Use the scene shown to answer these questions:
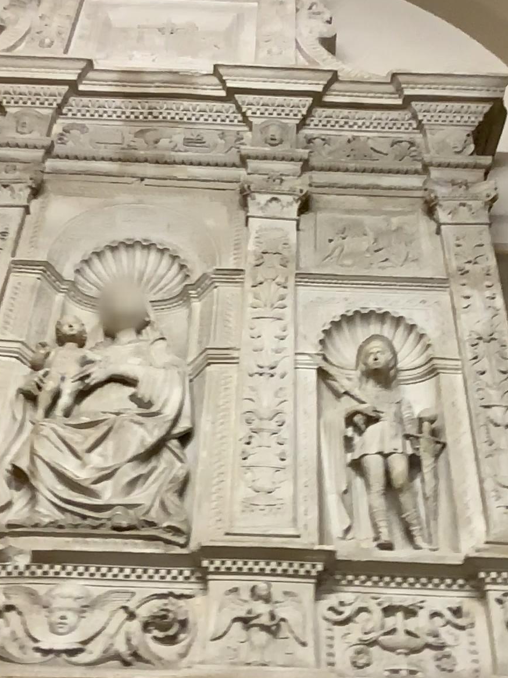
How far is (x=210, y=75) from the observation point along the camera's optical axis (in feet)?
10.3

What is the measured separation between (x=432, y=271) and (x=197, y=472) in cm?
95

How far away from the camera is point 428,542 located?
2.09m

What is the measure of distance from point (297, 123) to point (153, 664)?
6.16ft

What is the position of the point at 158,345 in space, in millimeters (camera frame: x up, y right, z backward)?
(-19, -251, -2458)

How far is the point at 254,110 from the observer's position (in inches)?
122

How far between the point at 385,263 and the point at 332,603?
112cm

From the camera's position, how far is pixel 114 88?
3.11 metres

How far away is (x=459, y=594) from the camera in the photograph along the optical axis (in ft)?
6.23

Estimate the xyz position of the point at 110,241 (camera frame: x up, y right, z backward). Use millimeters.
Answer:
(284, -418, -2745)

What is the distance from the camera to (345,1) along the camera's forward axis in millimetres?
3957

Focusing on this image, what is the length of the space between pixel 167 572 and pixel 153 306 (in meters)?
0.88

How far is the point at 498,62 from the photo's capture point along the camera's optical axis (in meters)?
3.56

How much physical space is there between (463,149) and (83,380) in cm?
151

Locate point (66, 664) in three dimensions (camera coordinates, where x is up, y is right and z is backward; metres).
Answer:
(-0.63, -0.36, -1.78)

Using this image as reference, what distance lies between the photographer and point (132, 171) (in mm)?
2917

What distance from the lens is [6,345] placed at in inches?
95.0

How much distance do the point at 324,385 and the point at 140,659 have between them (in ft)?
2.85
